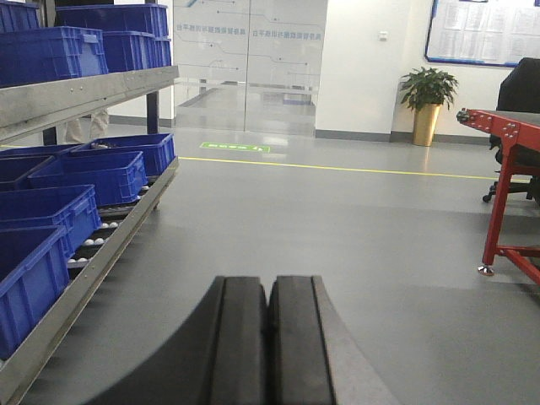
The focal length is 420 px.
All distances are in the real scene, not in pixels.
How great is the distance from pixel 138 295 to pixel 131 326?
206 mm

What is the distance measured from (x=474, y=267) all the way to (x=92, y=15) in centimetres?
229.9

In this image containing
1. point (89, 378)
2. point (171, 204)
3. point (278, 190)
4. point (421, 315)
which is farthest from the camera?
point (278, 190)

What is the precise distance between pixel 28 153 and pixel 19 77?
47.57 inches

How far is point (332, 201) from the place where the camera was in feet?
9.833

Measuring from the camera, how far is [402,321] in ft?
5.518

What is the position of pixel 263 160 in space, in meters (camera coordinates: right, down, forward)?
(0.008, -0.231, 4.011)

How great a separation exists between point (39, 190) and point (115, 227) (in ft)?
0.968

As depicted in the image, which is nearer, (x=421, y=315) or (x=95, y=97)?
(x=95, y=97)

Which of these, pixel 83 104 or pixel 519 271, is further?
pixel 519 271

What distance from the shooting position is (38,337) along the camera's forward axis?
93.8 centimetres

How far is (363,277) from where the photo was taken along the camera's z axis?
1997 millimetres

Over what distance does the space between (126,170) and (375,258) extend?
4.396 ft

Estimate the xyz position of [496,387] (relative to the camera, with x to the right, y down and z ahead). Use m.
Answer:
(0.772, 0.674, 1.364)

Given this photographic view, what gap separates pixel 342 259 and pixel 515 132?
1.022 m

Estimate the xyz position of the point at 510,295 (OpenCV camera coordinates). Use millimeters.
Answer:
(1146, 516, 1915)

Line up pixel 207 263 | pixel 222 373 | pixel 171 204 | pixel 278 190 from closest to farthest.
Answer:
1. pixel 222 373
2. pixel 207 263
3. pixel 171 204
4. pixel 278 190

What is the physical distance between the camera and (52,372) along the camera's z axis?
131.5 centimetres

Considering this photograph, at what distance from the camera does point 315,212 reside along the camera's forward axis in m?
2.773

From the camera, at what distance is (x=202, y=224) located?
2481 millimetres

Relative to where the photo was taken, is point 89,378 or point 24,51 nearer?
point 24,51

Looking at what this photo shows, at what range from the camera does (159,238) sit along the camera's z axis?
2.261 m

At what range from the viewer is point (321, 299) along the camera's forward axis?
4.20 inches
